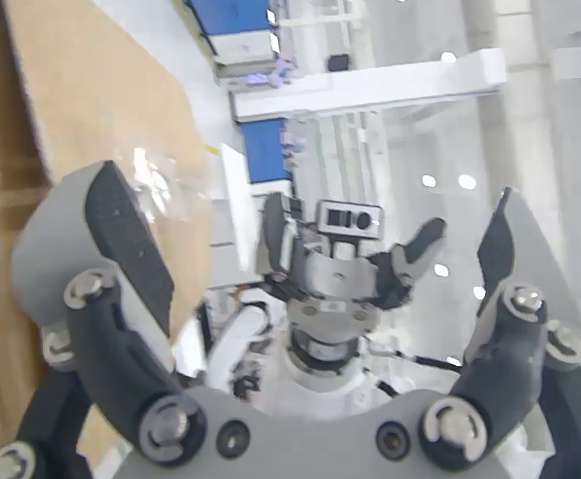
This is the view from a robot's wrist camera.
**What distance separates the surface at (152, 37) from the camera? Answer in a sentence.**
The surface at (152, 37) sits about 309 centimeters away.

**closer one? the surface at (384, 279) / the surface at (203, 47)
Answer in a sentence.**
The closer one is the surface at (384, 279).

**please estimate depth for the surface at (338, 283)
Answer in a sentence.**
It's about 29 centimeters away.

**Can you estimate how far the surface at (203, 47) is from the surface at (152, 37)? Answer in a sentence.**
I get 247 centimeters.

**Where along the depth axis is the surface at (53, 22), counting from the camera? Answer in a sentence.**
The surface at (53, 22) sits about 16 centimeters away.

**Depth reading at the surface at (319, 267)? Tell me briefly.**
Somewhere near 29 centimeters.

